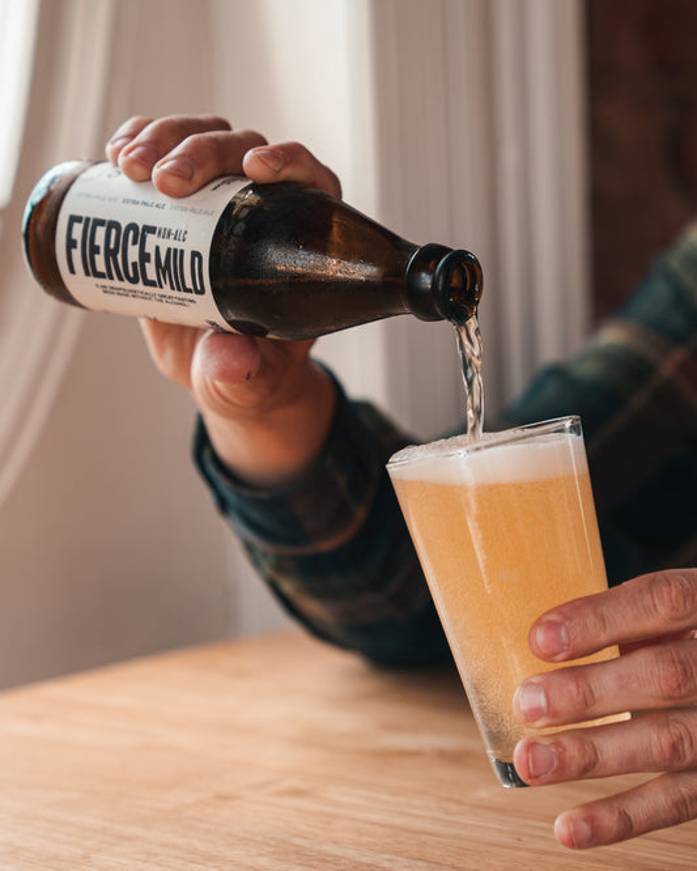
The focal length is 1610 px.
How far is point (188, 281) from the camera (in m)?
0.678
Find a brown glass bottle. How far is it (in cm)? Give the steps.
Pixel: (243, 260)
Opposite edges: (24, 233), (479, 288)
Size in pixels = √((479 - 24)² + (288 - 233)²) = 458 px
True size ≈ 19.9 cm
Depth = focal length × true size / size in pixels = 1610 × 19.9 / 458 = 70.0 cm
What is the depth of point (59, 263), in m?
0.718
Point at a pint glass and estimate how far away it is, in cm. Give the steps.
Pixel: (502, 553)
Opposite edges: (502, 433), (502, 784)
Size in pixels = 784 - 433 = 351 px
True size ≈ 13.9 cm
Depth = focal length × true size / size in pixels = 1610 × 13.9 / 351 = 63.8 cm
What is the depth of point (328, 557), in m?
0.916
